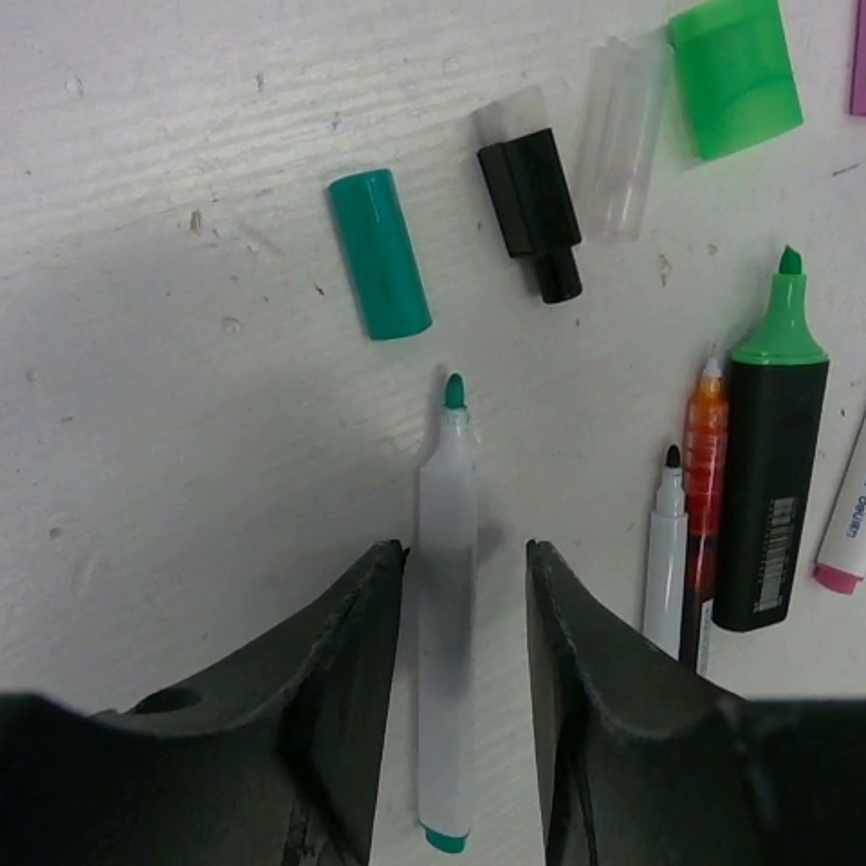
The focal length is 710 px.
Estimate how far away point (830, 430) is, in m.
0.202
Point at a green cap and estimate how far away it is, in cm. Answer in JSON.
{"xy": [735, 67], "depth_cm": 15.2}
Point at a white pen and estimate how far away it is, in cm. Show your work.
Location: (450, 506)
Edges: (420, 613), (474, 614)
Size in pixels = sqrt((474 - 420)**2 + (614 - 613)**2) = 54 px
Real size ~ 1.2 cm
Depth = focal length * real size / size in pixels = 710 * 1.2 / 54 = 15.8 cm
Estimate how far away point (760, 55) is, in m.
0.153
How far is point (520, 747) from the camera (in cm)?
17.8
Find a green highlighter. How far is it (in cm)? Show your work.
Location: (778, 370)
Edges: (739, 629), (796, 253)
Size in pixels = sqrt((796 - 739)**2 + (629 - 253)**2) = 380 px
Real size ~ 9.8 cm
Depth = focal length * real size / size in pixels = 710 * 9.8 / 380 = 18.3 cm
